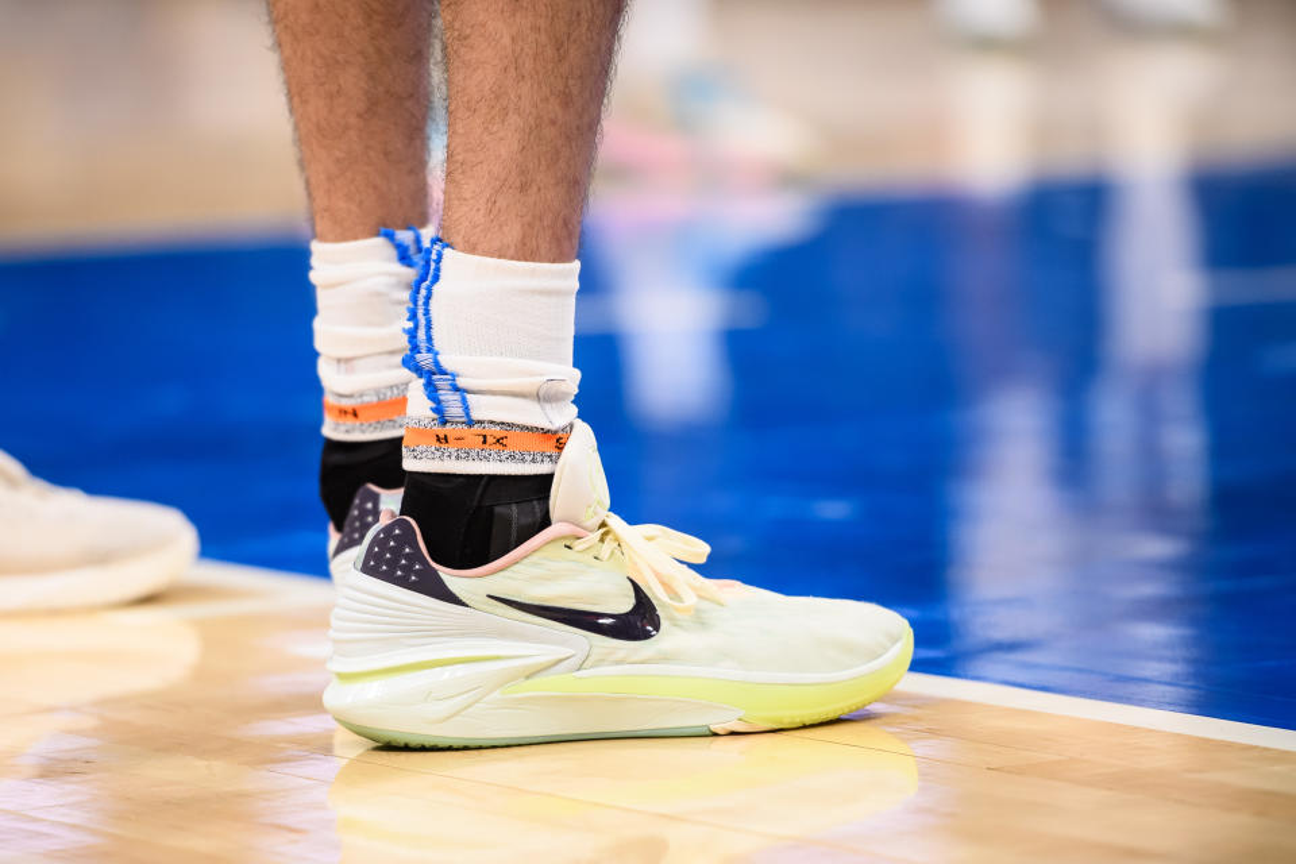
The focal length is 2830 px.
Depth of the rubber outsole near (771, 724) from the viewer?

The rubber outsole near (771, 724) sits about 1.55 m away.

So how far away from us is the cream nike sneaker near (587, 636) in this picture?

The camera is 1.54 m from the cream nike sneaker near (587, 636).

What depth does the camera see the white crew sock near (492, 365) at?

The white crew sock near (492, 365) sits about 1.52 m away.

